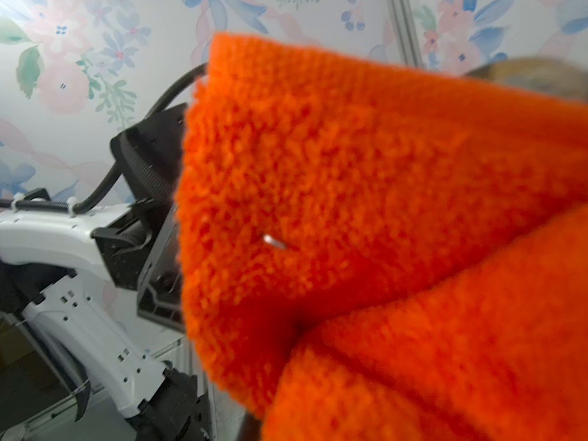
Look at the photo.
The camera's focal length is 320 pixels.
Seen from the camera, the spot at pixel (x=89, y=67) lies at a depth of 61.4 cm.
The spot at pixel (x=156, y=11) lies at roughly 61.6 cm from the camera.
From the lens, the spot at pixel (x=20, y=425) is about 75.1 cm away.
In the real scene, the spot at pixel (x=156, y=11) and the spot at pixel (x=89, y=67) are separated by 16.4 cm, point to point.
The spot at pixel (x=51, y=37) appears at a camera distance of 58.5 cm.
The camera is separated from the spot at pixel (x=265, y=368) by 6.7 cm.
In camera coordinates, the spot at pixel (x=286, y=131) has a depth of 5.3 cm.
